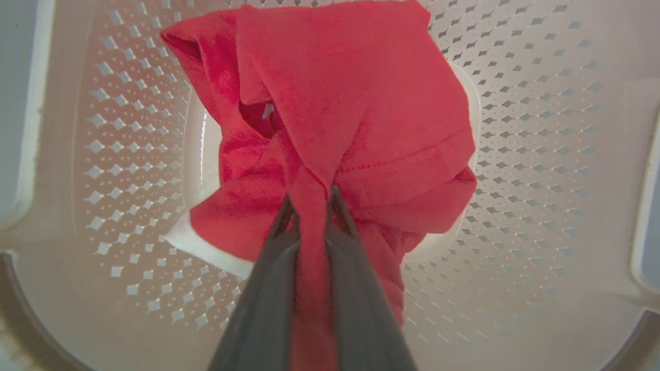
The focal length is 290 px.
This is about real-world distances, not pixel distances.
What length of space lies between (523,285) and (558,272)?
0.025 meters

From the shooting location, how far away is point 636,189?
0.517ft

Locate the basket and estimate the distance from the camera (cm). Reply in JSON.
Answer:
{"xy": [533, 149], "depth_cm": 22.1}

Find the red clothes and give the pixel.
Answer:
(345, 108)

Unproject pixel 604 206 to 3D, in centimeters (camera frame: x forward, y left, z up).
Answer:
(17.2, -16.3, -1.2)

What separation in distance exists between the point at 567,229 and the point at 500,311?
0.232 ft

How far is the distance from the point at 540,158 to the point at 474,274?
102 millimetres

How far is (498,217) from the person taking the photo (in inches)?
9.67

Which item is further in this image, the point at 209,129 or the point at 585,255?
the point at 209,129

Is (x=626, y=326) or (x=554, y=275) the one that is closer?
(x=626, y=326)

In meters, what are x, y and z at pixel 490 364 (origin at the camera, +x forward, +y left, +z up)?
(0.169, -0.092, -0.104)

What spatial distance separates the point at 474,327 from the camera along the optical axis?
0.641 feet

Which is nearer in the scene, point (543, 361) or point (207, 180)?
point (543, 361)

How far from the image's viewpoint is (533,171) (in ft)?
0.724

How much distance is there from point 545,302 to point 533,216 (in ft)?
0.201

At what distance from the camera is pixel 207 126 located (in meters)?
0.233

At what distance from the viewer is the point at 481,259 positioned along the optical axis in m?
0.243

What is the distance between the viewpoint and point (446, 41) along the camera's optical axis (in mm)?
223

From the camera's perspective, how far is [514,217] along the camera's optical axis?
0.763ft
